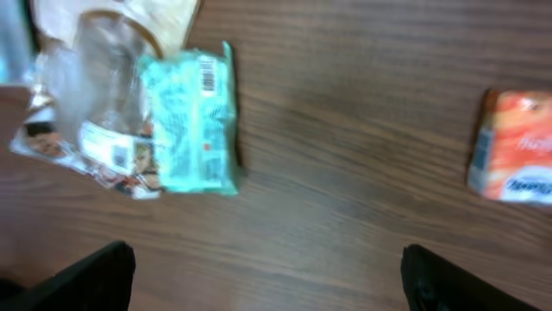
Prompt: Should the gripper translate right or left in the image frame to decrease separation from the teal packet?
a) left
b) right
Response: a)

Prompt: From the camera's view, to reach the teal packet, which way must the orange pack travel horizontally?
a) left
b) right
Response: a)

Prompt: Quick check: if the gripper pushes 0.3 m straight ahead, do the fingertips stop short of the teal packet?
a) No
b) Yes
Response: a)

